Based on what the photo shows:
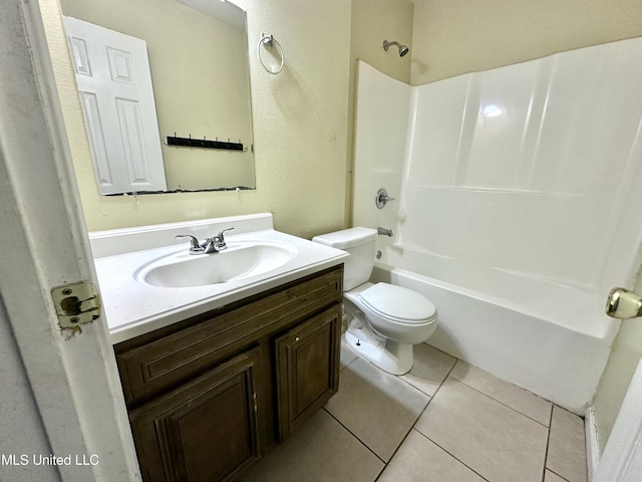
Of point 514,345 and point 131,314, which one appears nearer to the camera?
point 131,314

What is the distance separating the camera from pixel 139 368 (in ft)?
1.83

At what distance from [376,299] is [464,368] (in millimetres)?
696

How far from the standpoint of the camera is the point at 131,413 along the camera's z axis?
0.56m

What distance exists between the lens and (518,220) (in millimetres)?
1775

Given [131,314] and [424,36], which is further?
[424,36]

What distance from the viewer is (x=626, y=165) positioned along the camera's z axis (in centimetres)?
139

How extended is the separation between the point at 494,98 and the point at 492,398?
1862mm

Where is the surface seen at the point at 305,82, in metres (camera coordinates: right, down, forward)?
(-0.08, -0.83, 1.35)

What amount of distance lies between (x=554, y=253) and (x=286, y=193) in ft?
5.83

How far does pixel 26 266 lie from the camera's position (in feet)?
0.93

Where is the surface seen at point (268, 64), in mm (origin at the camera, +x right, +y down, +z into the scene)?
(-246, -822, 1189)

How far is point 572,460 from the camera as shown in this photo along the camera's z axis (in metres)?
1.03

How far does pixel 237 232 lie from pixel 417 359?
1309 millimetres

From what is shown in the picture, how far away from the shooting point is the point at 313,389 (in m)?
1.04

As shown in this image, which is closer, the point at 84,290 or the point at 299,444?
the point at 84,290

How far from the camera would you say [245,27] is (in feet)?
3.58

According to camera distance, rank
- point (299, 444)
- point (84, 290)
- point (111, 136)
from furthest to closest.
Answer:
point (299, 444)
point (111, 136)
point (84, 290)

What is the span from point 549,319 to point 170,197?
1.82 meters

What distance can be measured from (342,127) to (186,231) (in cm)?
110

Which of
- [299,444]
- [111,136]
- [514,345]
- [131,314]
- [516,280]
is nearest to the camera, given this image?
[131,314]

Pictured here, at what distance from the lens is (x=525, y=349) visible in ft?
4.33

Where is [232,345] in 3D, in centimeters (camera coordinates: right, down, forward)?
(-25, 30, 72)
